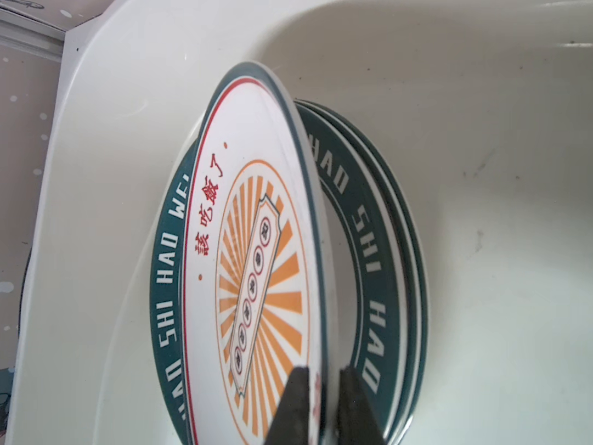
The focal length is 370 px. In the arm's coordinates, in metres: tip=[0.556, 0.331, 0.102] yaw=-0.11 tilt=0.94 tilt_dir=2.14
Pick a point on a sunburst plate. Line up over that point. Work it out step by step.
Sunburst plate: at (253, 249)
Spot straight below the gripper: (400, 351)
Gap right in the picture ~ -0.054 m
Gap up in the picture ~ 0.032 m
Picture right, in the arm's axes = (cos(yaw), sin(yaw)) = (cos(-0.11), sin(-0.11)) = (0.994, -0.110)
Picture up, in the arm's axes = (-sin(yaw), cos(yaw)) = (0.110, 0.994)
Move = gap right * picture right + gap up * picture up = -0.054 * (0.994, -0.110) + 0.032 * (0.110, 0.994) = (-0.050, 0.038) m
Target = tip + move = (0.556, 0.331) + (-0.050, 0.038) = (0.506, 0.369) m
Length of the move = sqrt((-0.050)**2 + 0.038**2) = 0.063 m
Already lined up (within 0.02 m)? 0.063 >= 0.02, so no
